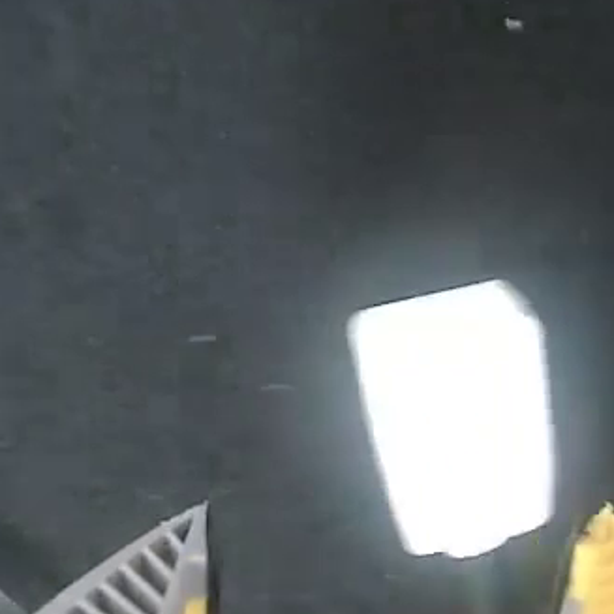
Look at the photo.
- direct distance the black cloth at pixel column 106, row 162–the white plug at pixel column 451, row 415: 8.1 cm
